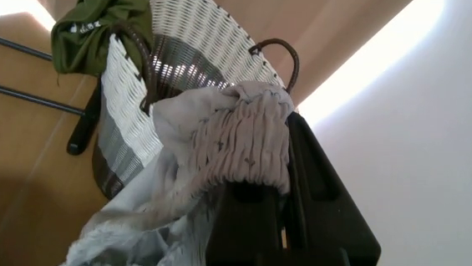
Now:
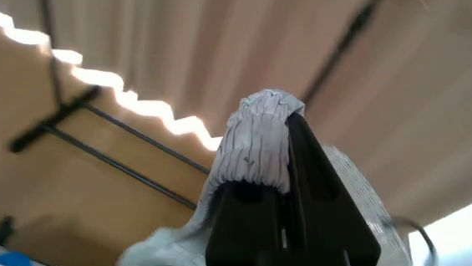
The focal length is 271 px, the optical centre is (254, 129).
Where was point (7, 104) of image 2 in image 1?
out of view
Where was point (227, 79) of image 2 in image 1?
out of view
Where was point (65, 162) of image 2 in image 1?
out of view
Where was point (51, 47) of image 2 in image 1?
out of view
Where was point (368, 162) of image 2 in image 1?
[254, 30]
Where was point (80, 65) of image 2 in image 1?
out of view
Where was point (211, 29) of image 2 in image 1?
out of view
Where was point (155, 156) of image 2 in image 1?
out of view
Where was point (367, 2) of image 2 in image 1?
out of view
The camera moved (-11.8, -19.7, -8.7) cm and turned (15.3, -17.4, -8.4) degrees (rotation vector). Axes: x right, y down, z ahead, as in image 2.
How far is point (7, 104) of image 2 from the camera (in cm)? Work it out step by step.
Same point in image 1: out of view, so can't triangulate
Depth by eye ≈ 88.6 cm
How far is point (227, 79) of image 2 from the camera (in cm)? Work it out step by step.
Same point in image 1: out of view, so can't triangulate
Depth by eye ≈ 94.5 cm
